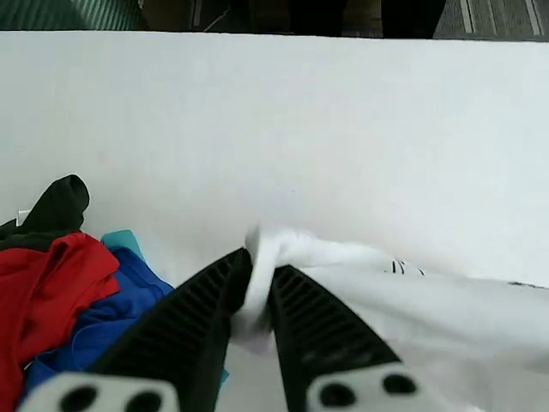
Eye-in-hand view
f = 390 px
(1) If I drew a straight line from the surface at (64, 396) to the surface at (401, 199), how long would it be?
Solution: 36.1 cm
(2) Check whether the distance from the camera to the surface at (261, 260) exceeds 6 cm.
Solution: yes
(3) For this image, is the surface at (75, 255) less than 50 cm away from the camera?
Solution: yes
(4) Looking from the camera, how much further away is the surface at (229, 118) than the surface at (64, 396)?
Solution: 35.9 cm
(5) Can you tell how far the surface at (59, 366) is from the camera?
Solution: 26.6 cm
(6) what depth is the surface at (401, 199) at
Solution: 38.9 cm
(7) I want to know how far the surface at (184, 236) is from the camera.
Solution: 37.6 cm
